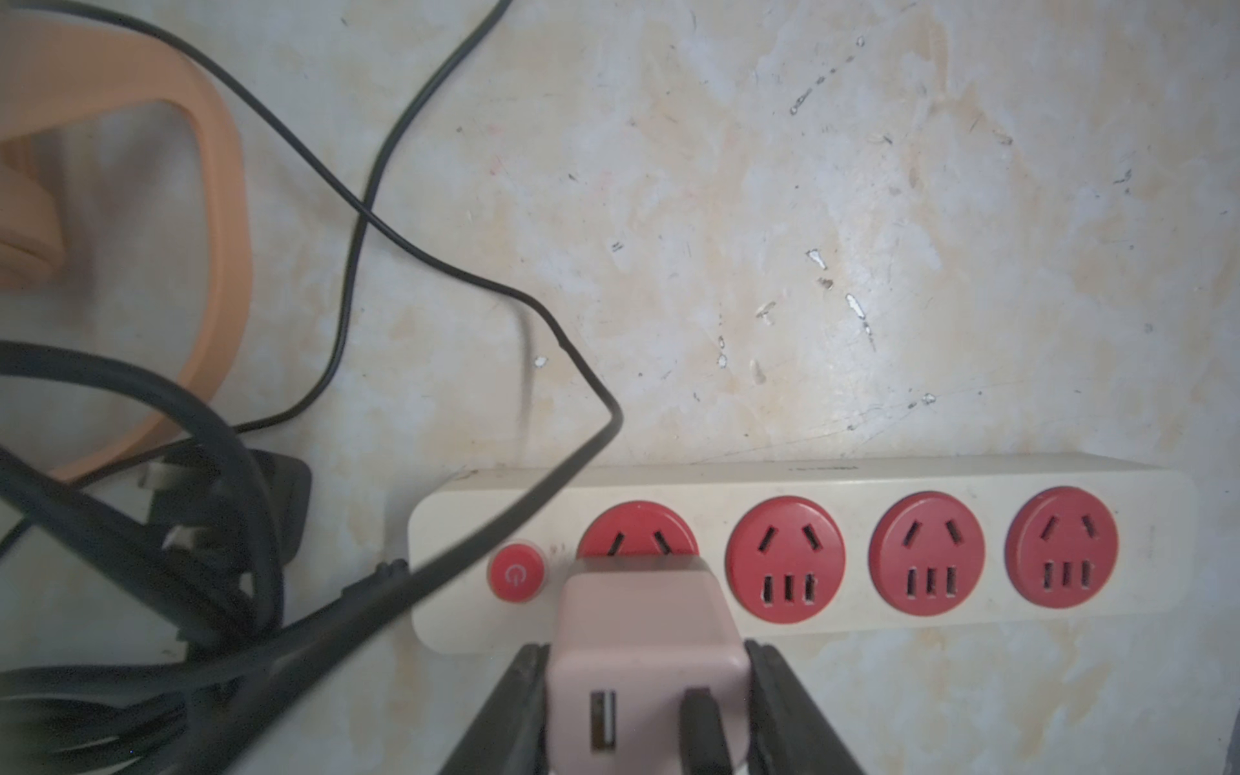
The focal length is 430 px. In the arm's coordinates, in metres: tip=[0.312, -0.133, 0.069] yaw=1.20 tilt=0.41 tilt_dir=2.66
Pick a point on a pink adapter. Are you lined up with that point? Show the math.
Pink adapter: at (644, 624)
Spot straight below the gripper: (636, 658)
Error right in the picture ≈ 0.002 m
Error up in the picture ≈ 0.008 m
Picture right, in the arm's axes = (cos(yaw), sin(yaw)) = (cos(1.20), sin(1.20)) = (0.362, 0.932)
Picture up, in the arm's axes = (-sin(yaw), cos(yaw)) = (-0.932, 0.362)
Move = error right × picture right + error up × picture up = 0.002 × (0.362, 0.932) + 0.008 × (-0.932, 0.362) = (-0.007, 0.005) m
Target = tip + move = (0.312, -0.133) + (-0.007, 0.005) = (0.305, -0.128) m
Distance to move = √((-0.007)² + 0.005²) = 0.009 m
Lined up (within 0.02 m)? 0.009 < 0.02, so yes
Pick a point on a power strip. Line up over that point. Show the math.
Power strip: at (865, 479)
Spot straight below the gripper: (636, 658)
Error right in the picture ≈ 0.074 m
Error up in the picture ≈ 0.028 m
Picture right, in the arm's axes = (cos(yaw), sin(yaw)) = (cos(1.20), sin(1.20)) = (0.362, 0.932)
Picture up, in the arm's axes = (-sin(yaw), cos(yaw)) = (-0.932, 0.362)
Move = error right × picture right + error up × picture up = 0.074 × (0.362, 0.932) + 0.028 × (-0.932, 0.362) = (0.001, 0.079) m
Target = tip + move = (0.312, -0.133) + (0.001, 0.079) = (0.313, -0.054) m
Distance to move = √(0.001² + 0.079²) = 0.079 m
Already lined up (within 0.02 m)? 0.079 ≥ 0.02, so no
